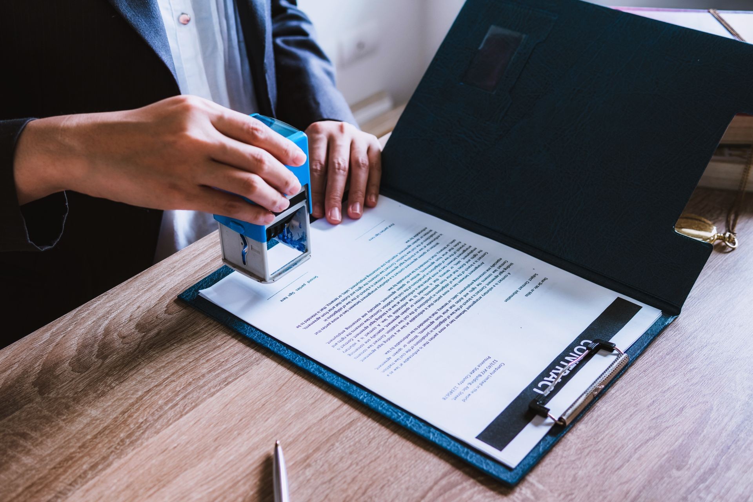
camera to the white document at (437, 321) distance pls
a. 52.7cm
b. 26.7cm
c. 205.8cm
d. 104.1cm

a

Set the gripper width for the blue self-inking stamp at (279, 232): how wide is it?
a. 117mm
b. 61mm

b

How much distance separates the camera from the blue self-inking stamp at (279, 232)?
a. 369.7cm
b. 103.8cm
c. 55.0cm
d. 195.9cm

c

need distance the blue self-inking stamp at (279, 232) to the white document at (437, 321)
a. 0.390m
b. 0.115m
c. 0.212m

b

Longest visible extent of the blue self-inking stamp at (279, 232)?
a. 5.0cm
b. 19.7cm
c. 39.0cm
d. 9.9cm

d

